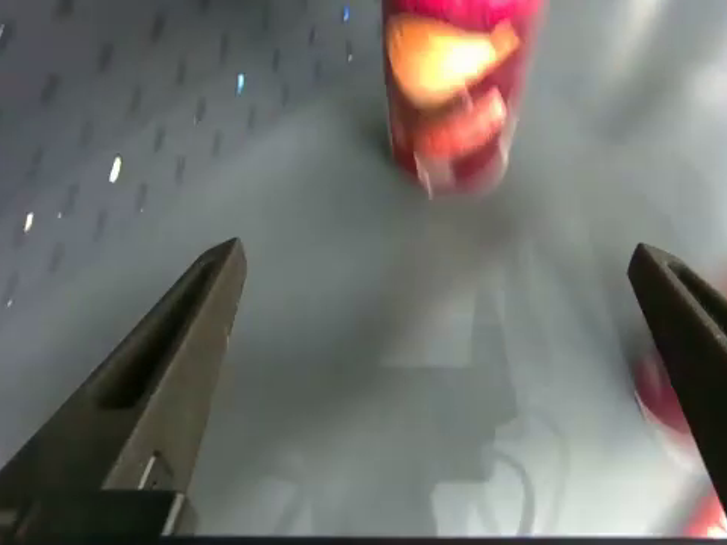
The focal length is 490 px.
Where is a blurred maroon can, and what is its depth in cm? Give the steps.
Position in the image: (449, 91)
Edge pixels: (388, 96), (517, 96)
Span in pixels = 517 - 388 = 129 px
True span ≈ 5.8 cm
Depth = focal length · true span / span in pixels = 490 · 5.8 / 129 = 22.0 cm
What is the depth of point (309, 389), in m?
0.224
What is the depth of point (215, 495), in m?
0.207
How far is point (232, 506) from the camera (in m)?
0.204
